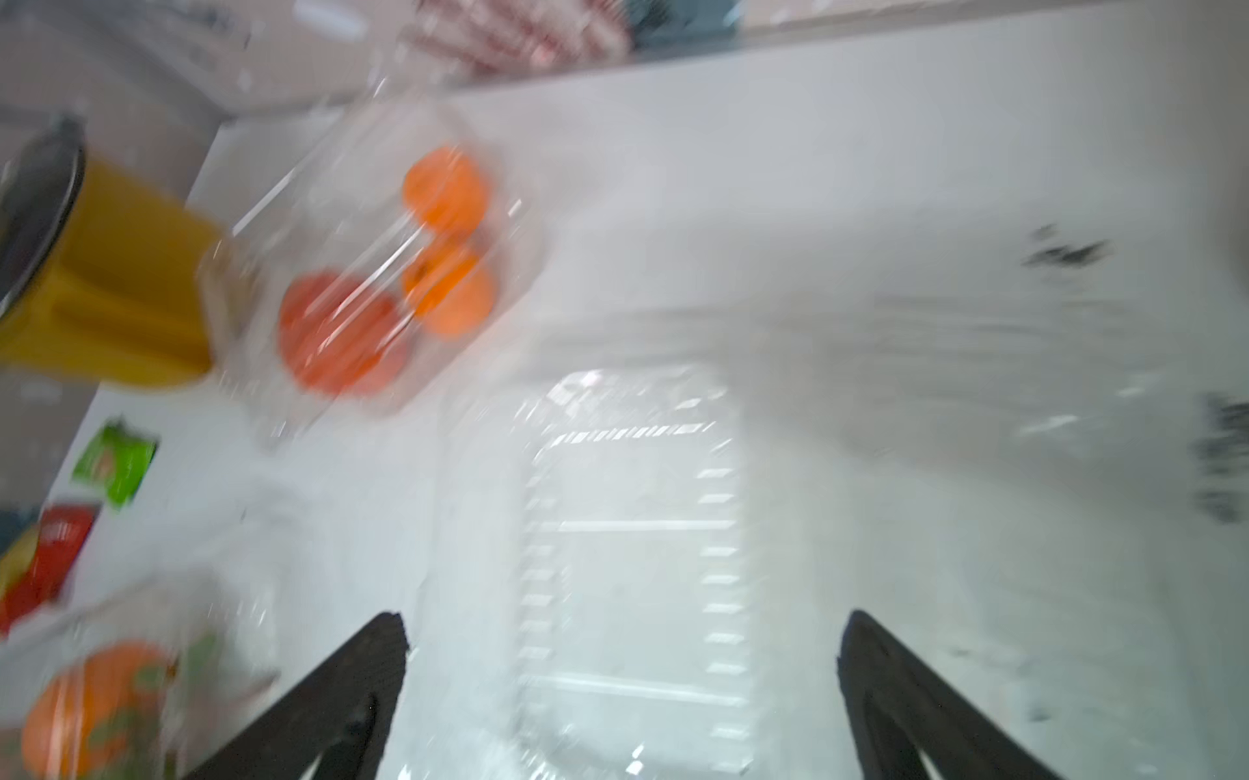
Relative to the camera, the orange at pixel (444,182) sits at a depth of 30.5 centimeters.
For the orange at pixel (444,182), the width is 6.2 centimeters.
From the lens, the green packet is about 39.3 centimeters away.
